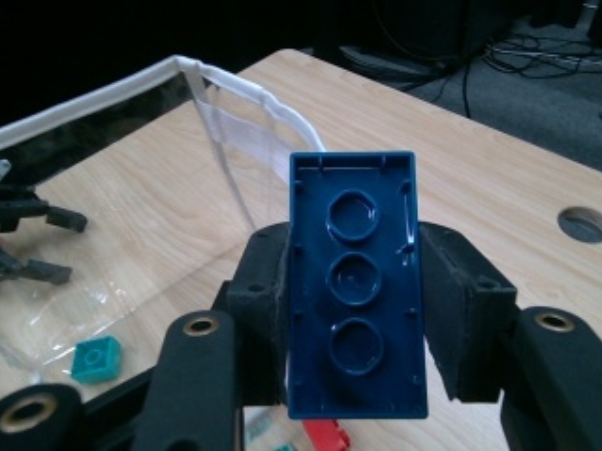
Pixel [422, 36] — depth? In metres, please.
Maybe 1.63 metres.

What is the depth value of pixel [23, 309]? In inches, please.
About 17 inches.

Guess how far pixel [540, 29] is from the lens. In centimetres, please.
Its depth is about 188 centimetres.

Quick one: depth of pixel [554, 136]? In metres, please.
1.41 metres from the camera.

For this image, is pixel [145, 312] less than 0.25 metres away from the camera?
no

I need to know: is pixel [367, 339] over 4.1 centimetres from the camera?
yes

